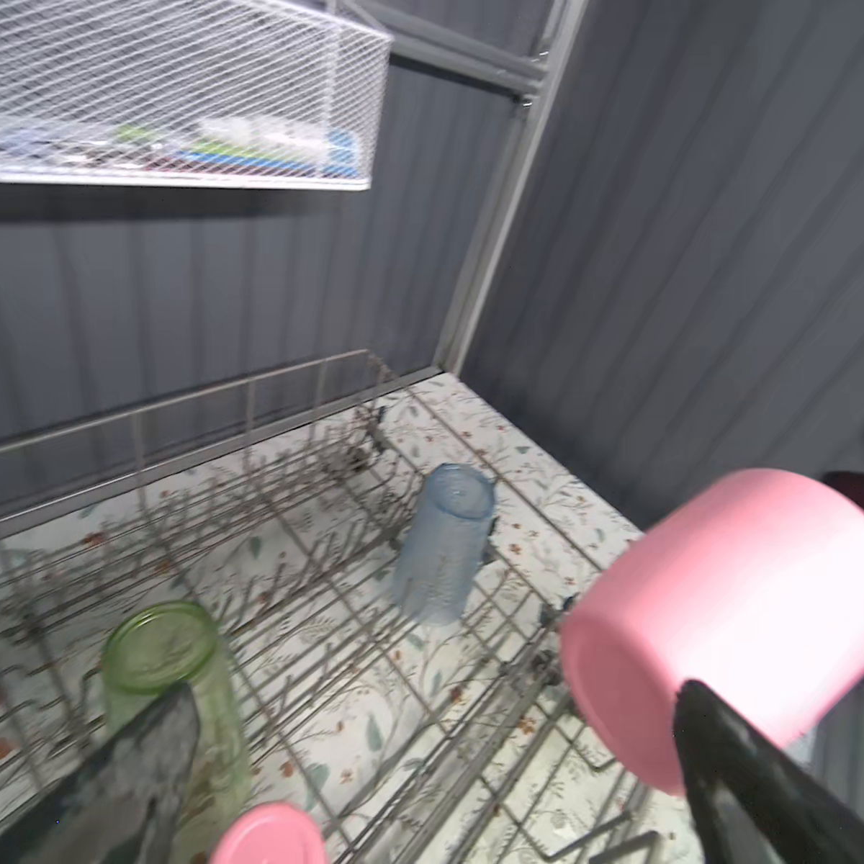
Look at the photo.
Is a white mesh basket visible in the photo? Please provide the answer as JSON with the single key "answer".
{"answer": "yes"}
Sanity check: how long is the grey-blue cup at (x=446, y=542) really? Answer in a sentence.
It measures roughly 153 millimetres.
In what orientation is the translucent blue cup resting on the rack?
Upside down
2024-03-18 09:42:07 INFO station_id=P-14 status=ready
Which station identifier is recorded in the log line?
P-14
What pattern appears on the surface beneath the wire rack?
The surface has a printed pattern of leaves and small sprigs on a white background.
